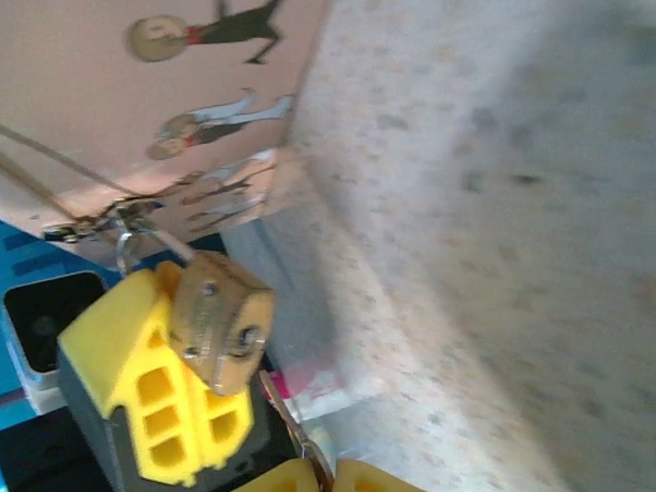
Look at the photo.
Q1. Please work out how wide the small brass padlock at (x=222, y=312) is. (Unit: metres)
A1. 0.028

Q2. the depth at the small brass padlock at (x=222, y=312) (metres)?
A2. 0.122

